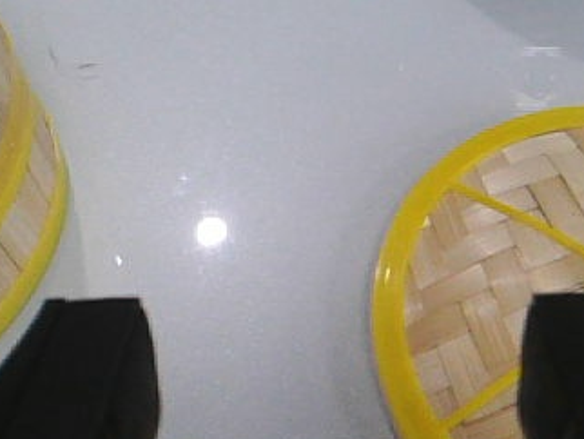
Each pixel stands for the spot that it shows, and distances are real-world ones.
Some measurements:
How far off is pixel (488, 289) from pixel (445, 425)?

About 0.059 m, straight-line.

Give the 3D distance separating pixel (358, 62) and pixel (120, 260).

Close to 0.167 m.

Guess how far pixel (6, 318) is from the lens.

Looks like 0.413 m.

